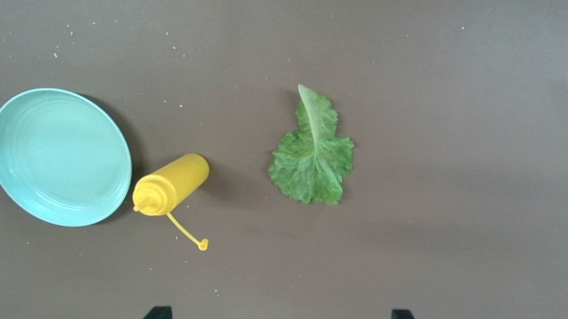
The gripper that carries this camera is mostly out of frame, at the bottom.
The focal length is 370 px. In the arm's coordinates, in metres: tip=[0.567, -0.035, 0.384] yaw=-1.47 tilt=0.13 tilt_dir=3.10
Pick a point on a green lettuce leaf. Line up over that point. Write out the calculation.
Green lettuce leaf: pixel (312, 160)
Going straight down, the gripper lands at: (304, 160)
Offset right in the image ≈ 0.012 m
Offset up in the image ≈ 0.000 m
Image right, in the arm's axes = (cos(yaw), sin(yaw)) = (cos(-1.47), sin(-1.47)) = (0.101, -0.995)
Image up, in the arm's axes = (-sin(yaw), cos(yaw)) = (0.995, 0.101)
Move = offset right * image right + offset up * image up = 0.012 * (0.101, -0.995) + 0.000 * (0.995, 0.101) = (0.001, -0.012) m
New position = tip + move = (0.567, -0.035) + (0.001, -0.012) = (0.568, -0.047) m
Length of the move = sqrt(0.001^2 + (-0.012)^2) = 0.012 m
Lined up before moving (within 0.02 m)? 0.012 < 0.02, so yes
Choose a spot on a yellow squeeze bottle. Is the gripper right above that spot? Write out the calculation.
Yellow squeeze bottle: pixel (163, 189)
Going straight down, the gripper lands at: (304, 160)
Offset right in the image ≈ -0.149 m
Offset up in the image ≈ -0.006 m
Image right, in the arm's axes = (cos(yaw), sin(yaw)) = (cos(-1.47), sin(-1.47)) = (0.101, -0.995)
Image up, in the arm's axes = (-sin(yaw), cos(yaw)) = (0.995, 0.101)
Move = offset right * image right + offset up * image up = -0.149 * (0.101, -0.995) + (-0.006) * (0.995, 0.101) = (-0.021, 0.148) m
New position = tip + move = (0.567, -0.035) + (-0.021, 0.148) = (0.546, 0.113) m
Length of the move = sqrt((-0.021)^2 + 0.148^2) = 0.149 m
Lined up (within 0.02 m)? 0.149 >= 0.02, so no
